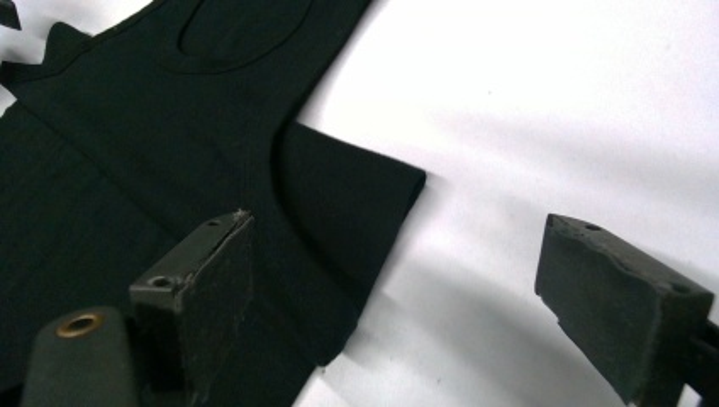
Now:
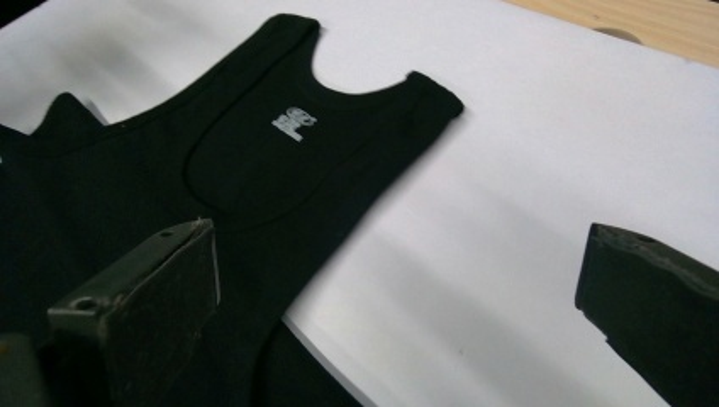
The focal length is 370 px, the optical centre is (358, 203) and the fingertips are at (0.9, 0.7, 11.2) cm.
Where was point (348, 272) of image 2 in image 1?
[352, 65]
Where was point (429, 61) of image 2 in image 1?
out of view
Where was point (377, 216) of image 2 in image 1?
[372, 18]
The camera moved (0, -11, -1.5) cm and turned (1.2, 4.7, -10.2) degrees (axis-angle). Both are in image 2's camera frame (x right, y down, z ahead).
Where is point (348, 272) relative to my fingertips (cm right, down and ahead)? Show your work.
Same point in image 1: (352, 65)
Lens distortion: small
With the camera's turn undone = (352, 65) rotated by (-1.2, -4.7, 10.2) degrees = (346, 72)
Parallax in y = 72 - 272 = -200 px
Pixels from centre = 72 - 203 = -131 px
Depth = (focal length * move down - pixels from centre * move ahead) / parallax = (370 * (-11) - (-131) * (-1.5)) / (-200) = (-4070 - 196.5) / (-200) = -4266.5 / (-200) = 21.3 cm
Right of the camera = (x - centre x) * depth / focal length = (348 - 358) * 21.3 / 370 = -0.6 cm
Down from the camera = (y - centre y) * depth / focal length = (272 - 203) * 21.3 / 370 = 4.0 cm
From the fingertips = (right, down, depth) - fingertips = (-0.6, 4.0, 21.3) - (0.9, 0.7, 11.2) = (-1.5, 3.3, 10.1) cm
If I closed now, would that point be between the fingertips? no
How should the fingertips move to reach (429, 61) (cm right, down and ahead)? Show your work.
Same point in image 1: out of view, so can't triangulate
Estimated depth ≈ 28.1 cm
Right of the camera = (x - centre x) * depth / focal length = (429 - 358) * 28.1 / 370 = 5.4 cm
Down from the camera = (y - centre y) * depth / focal length = (61 - 203) * 28.1 / 370 = -10.8 cm
From the fingertips = (right, down, depth) - fingertips = (5.4, -10.8, 28.1) - (0.9, 0.7, 11.2) = (4.5, -11.5, 16.9) cm
If I closed now, would that point be between the fingertips? no
